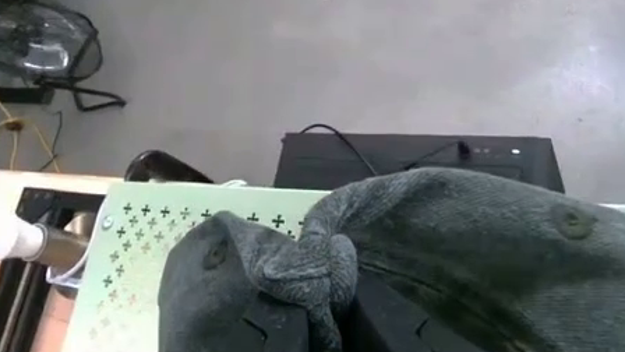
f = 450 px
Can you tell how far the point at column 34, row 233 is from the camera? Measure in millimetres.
413 millimetres or so.
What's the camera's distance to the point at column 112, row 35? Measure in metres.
That's 2.070 metres.
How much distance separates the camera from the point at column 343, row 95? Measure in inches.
Roughly 57.8 inches.
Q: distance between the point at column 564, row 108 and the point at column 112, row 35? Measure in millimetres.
I'd say 1856 millimetres.
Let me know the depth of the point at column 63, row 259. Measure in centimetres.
About 44.3 centimetres.
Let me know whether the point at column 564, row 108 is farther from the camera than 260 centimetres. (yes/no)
No
